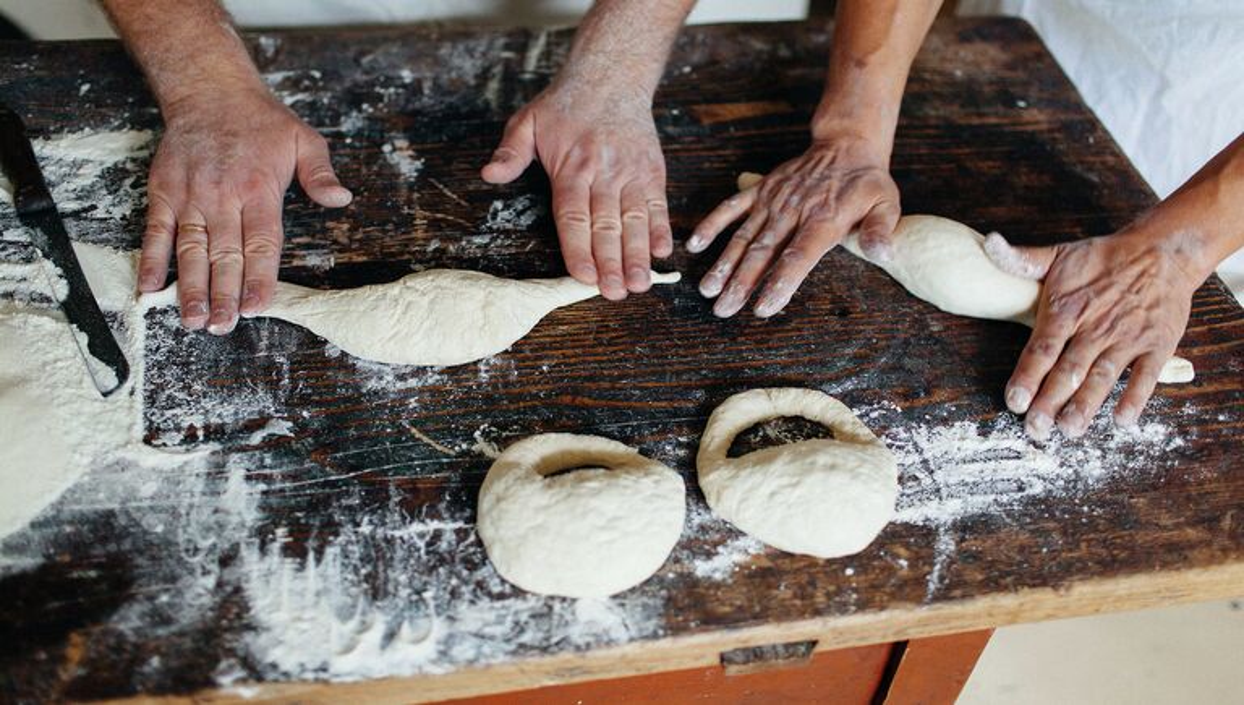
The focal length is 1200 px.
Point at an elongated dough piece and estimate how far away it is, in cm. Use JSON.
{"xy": [426, 313], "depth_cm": 90.7}
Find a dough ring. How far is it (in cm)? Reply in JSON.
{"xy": [579, 516], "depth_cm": 80.7}
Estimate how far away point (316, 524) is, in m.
0.817
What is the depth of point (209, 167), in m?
0.970
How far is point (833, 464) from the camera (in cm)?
83.4
